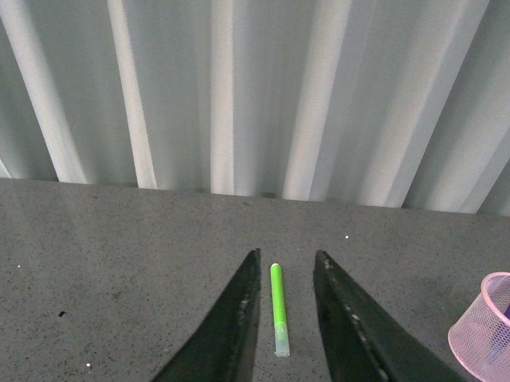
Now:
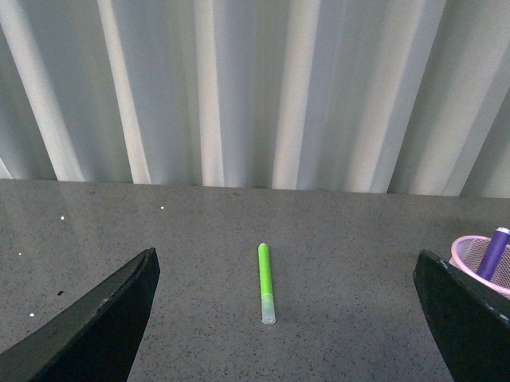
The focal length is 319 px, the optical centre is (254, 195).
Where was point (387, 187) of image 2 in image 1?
[402, 202]
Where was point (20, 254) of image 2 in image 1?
[19, 266]
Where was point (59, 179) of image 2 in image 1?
[60, 180]
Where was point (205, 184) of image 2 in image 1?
[213, 191]
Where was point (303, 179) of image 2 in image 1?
[316, 190]
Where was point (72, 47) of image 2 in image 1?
[77, 43]
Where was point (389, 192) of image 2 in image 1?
[404, 207]
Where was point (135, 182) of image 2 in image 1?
[140, 187]
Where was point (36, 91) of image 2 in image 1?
[38, 89]
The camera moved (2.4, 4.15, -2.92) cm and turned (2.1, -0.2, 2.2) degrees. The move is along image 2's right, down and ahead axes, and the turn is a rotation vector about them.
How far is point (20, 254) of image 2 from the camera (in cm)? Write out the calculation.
In image 1: (19, 266)
Lens distortion: small
Corrected for the turn = (19, 266) rotated by (-2.1, 0.2, -2.2) degrees = (22, 287)
Disparity in y = 287 - 254 = 33 px
Pixels from centre = 287 - 195 = 92 px
Depth = (focal length · move down - pixels from centre · move ahead) / disparity = (319 · 4.15 - 92 · (-2.92)) / 33 = (1323.85 - (-268.64)) / 33 = 1592.49 / 33 = 48.3 cm
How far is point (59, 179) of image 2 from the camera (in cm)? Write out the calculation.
In image 1: (60, 180)
Lens distortion: small
Corrected for the turn = (60, 180) rotated by (-2.1, 0.2, -2.2) degrees = (61, 199)
Disparity in y = 199 - 179 = 20 px
Pixels from centre = 199 - 195 = 4 px
Depth = (focal length · move down - pixels from centre · move ahead) / disparity = (319 · 4.15 - 4 · (-2.92)) / 20 = (1323.85 - (-11.68)) / 20 = 1335.53 / 20 = 66.8 cm
